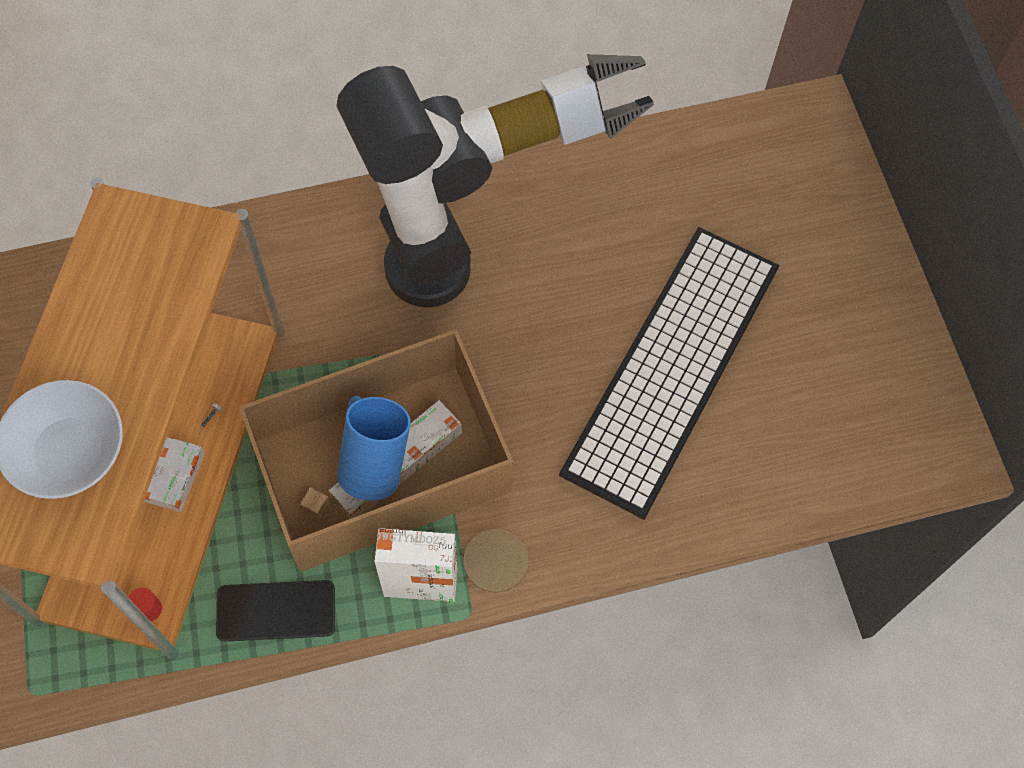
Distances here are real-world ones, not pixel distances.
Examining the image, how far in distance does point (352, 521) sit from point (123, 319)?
373 mm

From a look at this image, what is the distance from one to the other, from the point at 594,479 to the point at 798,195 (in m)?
0.549

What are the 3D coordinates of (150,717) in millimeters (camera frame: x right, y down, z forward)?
(-672, 620, 2625)

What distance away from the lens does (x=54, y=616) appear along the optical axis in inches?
71.32

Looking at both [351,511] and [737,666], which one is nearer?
[351,511]

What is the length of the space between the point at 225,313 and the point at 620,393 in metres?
0.570

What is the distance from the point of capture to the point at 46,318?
1.627m

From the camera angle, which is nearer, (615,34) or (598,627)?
(598,627)

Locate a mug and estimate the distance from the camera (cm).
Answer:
(372, 458), 176.4 cm

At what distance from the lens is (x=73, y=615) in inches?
71.35

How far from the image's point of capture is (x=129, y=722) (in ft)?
8.599

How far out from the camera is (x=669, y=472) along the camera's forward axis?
1906mm

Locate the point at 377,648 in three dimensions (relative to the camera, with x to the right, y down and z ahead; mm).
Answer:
(-173, 341, 1819)

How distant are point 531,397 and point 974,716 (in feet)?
4.085

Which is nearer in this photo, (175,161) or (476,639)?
(476,639)

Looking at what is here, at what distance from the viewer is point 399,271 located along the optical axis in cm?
199.3

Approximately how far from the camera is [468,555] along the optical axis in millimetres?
1863

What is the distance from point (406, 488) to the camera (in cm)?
189.9

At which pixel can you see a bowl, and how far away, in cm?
(59, 439), 156.5 cm
